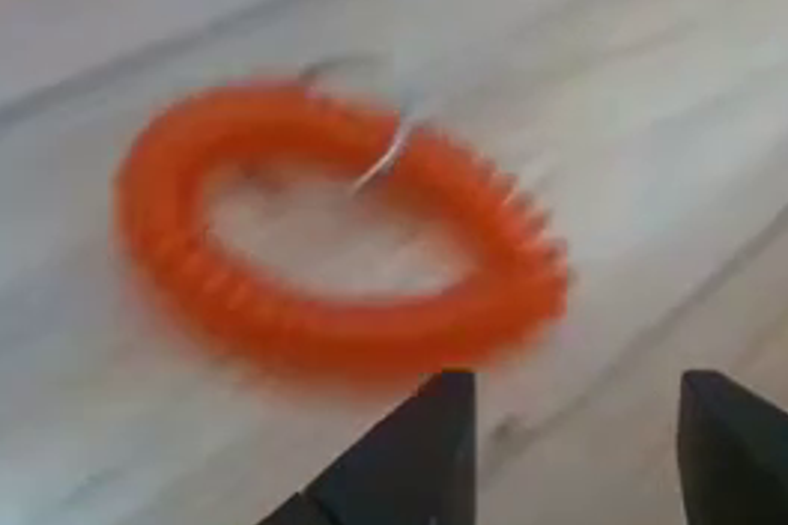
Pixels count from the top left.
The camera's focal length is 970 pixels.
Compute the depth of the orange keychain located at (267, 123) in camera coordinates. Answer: I'd estimate 134 mm.
